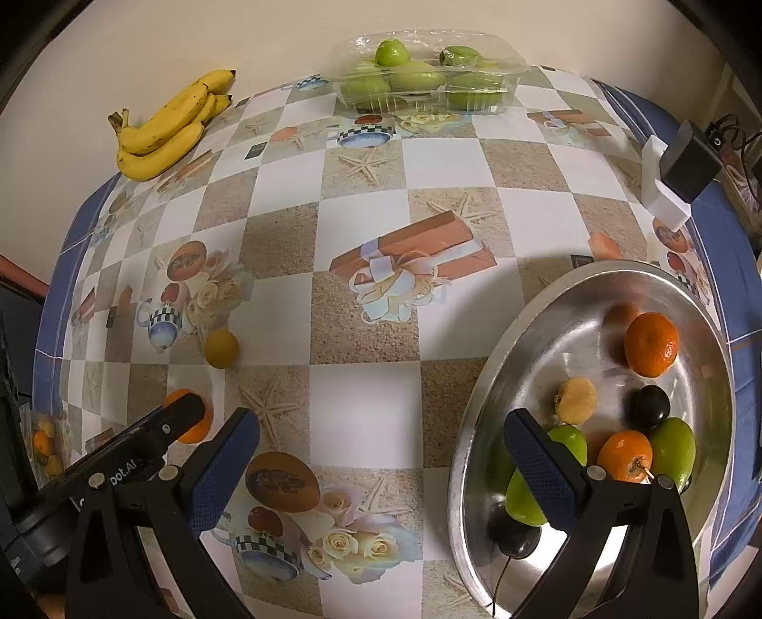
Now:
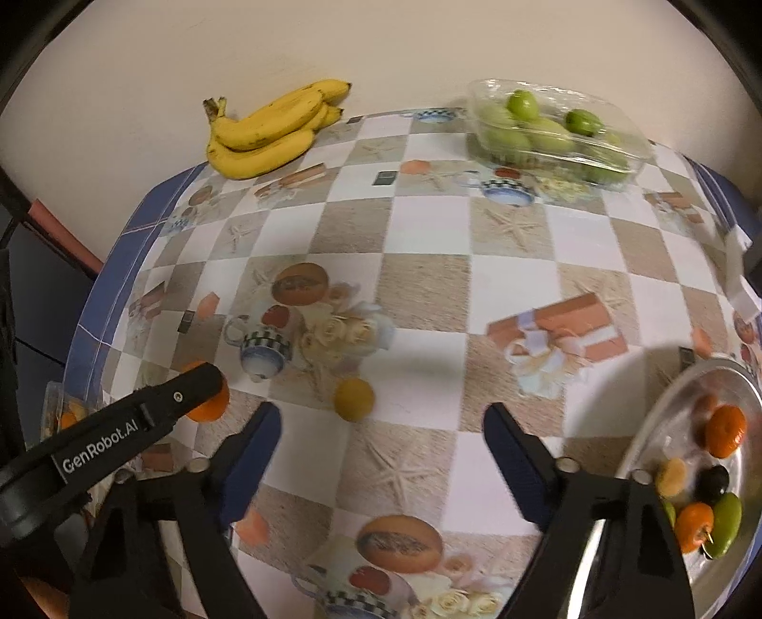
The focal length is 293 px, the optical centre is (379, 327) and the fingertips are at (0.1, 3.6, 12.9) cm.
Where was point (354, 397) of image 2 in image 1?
[221, 346]
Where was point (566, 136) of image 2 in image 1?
[429, 71]
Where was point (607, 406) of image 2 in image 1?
[474, 324]
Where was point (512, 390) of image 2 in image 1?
[358, 318]
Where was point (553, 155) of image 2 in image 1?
[413, 92]
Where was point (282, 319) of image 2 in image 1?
[174, 294]
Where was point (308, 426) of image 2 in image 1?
[198, 381]
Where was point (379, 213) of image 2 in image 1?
[248, 183]
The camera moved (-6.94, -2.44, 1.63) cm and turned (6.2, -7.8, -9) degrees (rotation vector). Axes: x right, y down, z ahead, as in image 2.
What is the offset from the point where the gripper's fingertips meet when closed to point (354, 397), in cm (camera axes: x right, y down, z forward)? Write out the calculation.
In image 1: (221, 346)
Lens distortion: too large to triangulate
Estimated depth ≈ 16.4 cm
Right of the camera = (x − centre x) × depth / focal length = (354 − 379) × 16.4 / 293 = -1.4 cm
Down from the camera = (y − centre y) × depth / focal length = (397 − 327) × 16.4 / 293 = 3.9 cm
From the fingertips = (right, down, depth) − fingertips = (-1.4, 3.9, 16.4) − (0.1, 3.6, 12.9) = (-1.5, 0.3, 3.5) cm
Is that point where the fingertips would close? no
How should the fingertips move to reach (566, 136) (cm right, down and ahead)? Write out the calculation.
In image 1: (429, 71)
Lens distortion: too large to triangulate
Estimated depth ≈ 17.2 cm
Right of the camera ≈ 16.0 cm
Down from the camera ≈ -16.4 cm
From the fingertips = (right, down, depth) − fingertips = (16.0, -16.4, 17.2) − (0.1, 3.6, 12.9) = (15.9, -20.0, 4.3) cm
Is that point where the fingertips would close? no
